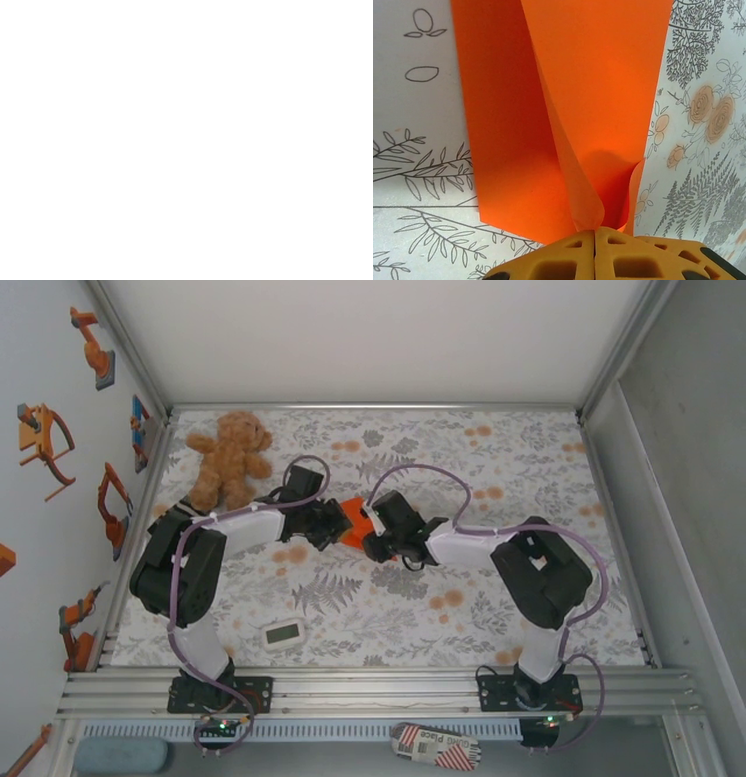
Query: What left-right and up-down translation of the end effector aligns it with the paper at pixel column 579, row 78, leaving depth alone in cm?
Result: Left: 1 centimetre and up: 5 centimetres.
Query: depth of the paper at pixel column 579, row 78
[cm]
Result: 11 centimetres.
